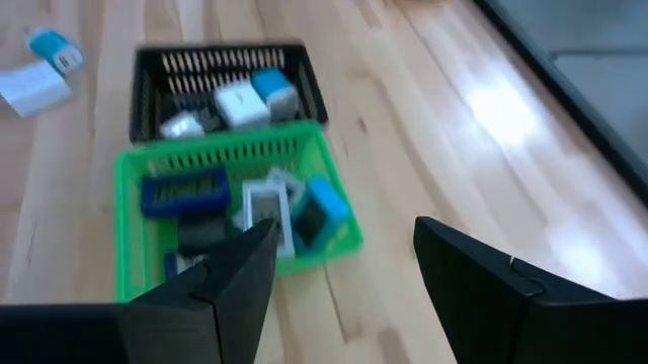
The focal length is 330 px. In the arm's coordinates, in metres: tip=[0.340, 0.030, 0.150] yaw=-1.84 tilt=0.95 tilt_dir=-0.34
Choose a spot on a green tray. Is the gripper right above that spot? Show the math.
Green tray: pixel (133, 211)
Spot straight below the gripper: (317, 325)
Gap right in the image ≈ -0.130 m
Gap up in the image ≈ 0.060 m
Image right, in the arm's axes = (cos(yaw), sin(yaw)) = (cos(-1.84), sin(-1.84)) = (-0.266, -0.964)
Image up, in the arm's axes = (-sin(yaw), cos(yaw)) = (0.964, -0.266)
Move = gap right · image right + gap up · image up = -0.130 · (-0.266, -0.964) + 0.060 · (0.964, -0.266) = (0.092, 0.109) m
Target = tip + move = (0.340, 0.030) + (0.092, 0.109) = (0.432, 0.139) m
Distance to move = √(0.092² + 0.109²) = 0.143 m
Lined up (within 0.02 m)? 0.143 ≥ 0.02, so no
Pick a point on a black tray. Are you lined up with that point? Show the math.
Black tray: pixel (147, 96)
Spot straight below the gripper: (317, 325)
Gap right in the image ≈ -0.153 m
Gap up in the image ≈ 0.172 m
Image right, in the arm's axes = (cos(yaw), sin(yaw)) = (cos(-1.84), sin(-1.84)) = (-0.266, -0.964)
Image up, in the arm's axes = (-sin(yaw), cos(yaw)) = (0.964, -0.266)
Move = gap right · image right + gap up · image up = -0.153 · (-0.266, -0.964) + 0.172 · (0.964, -0.266) = (0.207, 0.102) m
Target = tip + move = (0.340, 0.030) + (0.207, 0.102) = (0.547, 0.132) m
Distance to move = √(0.207² + 0.102²) = 0.231 m
Lined up (within 0.02 m)? 0.231 ≥ 0.02, so no
